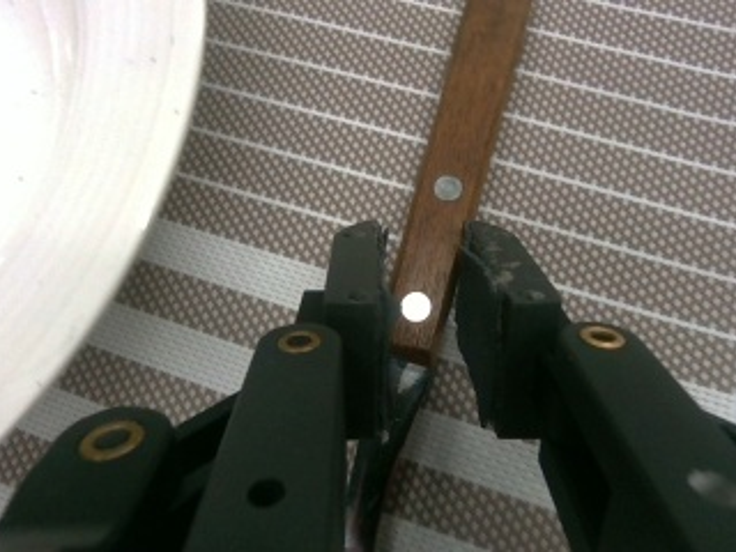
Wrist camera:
Please tell me the depth of the fork seen at x=438, y=217 as seen from the camera. Use m. Just the number. 0.097
How far does the plate seen at x=3, y=217 lie from the point of view of this shot in m? Just the number. 0.121
Need depth of the striped mat seen at x=635, y=173 from the camera. Use m. Just the number. 0.117
Camera-to-surface at x=668, y=49 range in m? Just the number. 0.124
distance from camera to the surface at x=274, y=311 in m? Just the number. 0.117
Which is farther out, the surface at x=433, y=307 or the surface at x=677, y=118? surface at x=677, y=118
Work out which of the surface at x=31, y=238 and the surface at x=543, y=297 is closer to the camera. surface at x=543, y=297
Estimate depth: the surface at x=359, y=472. Use m. Just the number. 0.100
